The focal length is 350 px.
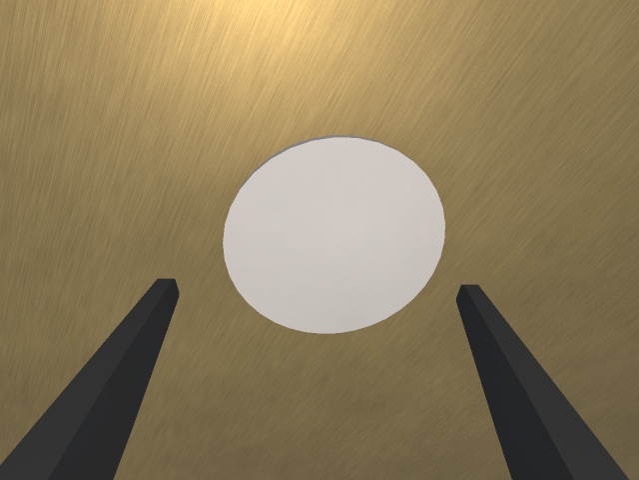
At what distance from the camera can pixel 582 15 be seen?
11.7cm

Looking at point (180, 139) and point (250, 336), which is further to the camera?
point (250, 336)

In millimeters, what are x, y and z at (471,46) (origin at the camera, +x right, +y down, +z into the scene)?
(52, -66, 118)

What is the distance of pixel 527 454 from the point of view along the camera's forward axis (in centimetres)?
8.6

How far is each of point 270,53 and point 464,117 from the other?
73mm

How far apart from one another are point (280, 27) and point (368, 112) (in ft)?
0.13

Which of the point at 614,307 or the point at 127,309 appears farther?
the point at 614,307

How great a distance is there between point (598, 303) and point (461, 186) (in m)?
0.11

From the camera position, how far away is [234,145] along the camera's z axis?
0.414 ft

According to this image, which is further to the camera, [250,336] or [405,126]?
[250,336]

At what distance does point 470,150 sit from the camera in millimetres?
136

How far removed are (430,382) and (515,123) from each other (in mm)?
143

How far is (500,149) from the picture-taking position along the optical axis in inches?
5.39

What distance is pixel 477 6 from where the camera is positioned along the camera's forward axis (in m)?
0.11

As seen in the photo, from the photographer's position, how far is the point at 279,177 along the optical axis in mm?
129

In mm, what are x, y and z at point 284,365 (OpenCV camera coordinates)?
(-19, 65, 182)

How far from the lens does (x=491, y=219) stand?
152mm
